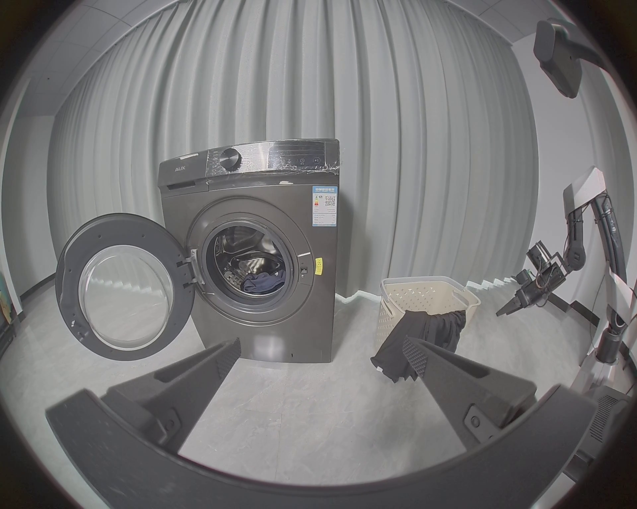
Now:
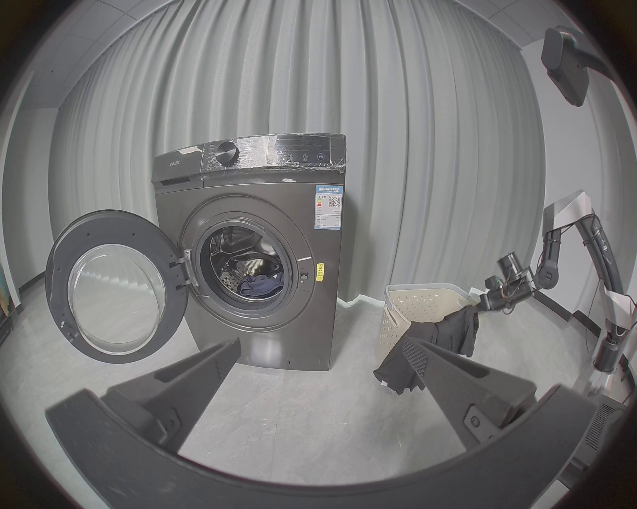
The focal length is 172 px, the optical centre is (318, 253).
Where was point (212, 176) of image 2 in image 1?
[216, 180]
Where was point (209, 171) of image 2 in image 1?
[213, 175]
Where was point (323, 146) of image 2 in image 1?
[318, 151]
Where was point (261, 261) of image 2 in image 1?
[262, 260]
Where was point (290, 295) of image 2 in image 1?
[292, 289]
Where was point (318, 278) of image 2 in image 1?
[318, 272]
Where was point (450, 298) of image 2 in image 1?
[445, 290]
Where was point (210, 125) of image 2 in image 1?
[209, 129]
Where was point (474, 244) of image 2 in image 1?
[468, 238]
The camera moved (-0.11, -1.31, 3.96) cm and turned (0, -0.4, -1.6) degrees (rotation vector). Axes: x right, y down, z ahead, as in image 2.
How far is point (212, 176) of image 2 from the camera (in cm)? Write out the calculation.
In image 1: (216, 180)
Lens distortion: too large to triangulate
Estimated depth ≈ 39.0 cm
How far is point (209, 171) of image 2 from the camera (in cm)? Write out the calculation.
In image 1: (213, 175)
Lens distortion: too large to triangulate
Estimated depth ≈ 37.8 cm
